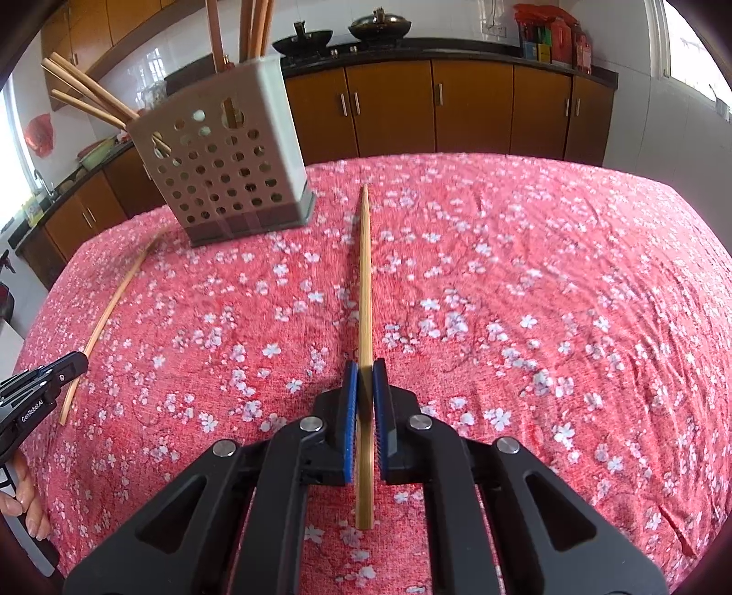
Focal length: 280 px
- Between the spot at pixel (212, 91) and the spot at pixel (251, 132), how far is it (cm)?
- 4 cm
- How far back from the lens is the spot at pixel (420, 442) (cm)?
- 7 cm
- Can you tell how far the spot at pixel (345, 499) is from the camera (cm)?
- 9 cm
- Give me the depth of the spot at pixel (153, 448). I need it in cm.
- 11 cm
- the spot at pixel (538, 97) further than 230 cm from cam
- No
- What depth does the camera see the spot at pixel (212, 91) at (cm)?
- 13 cm
